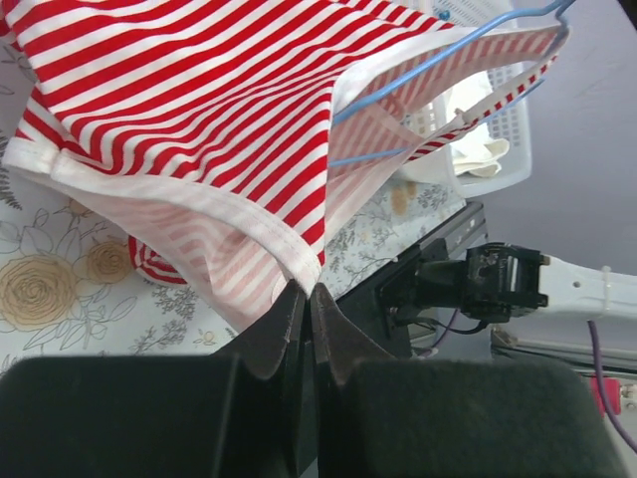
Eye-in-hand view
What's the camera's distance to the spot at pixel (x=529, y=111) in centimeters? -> 62.8
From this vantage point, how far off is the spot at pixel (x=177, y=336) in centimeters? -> 27.2
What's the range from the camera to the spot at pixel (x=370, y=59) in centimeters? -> 19.0
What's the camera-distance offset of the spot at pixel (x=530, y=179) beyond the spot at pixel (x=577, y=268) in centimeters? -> 24.6
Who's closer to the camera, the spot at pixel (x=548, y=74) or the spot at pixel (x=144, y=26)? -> spot at pixel (x=144, y=26)
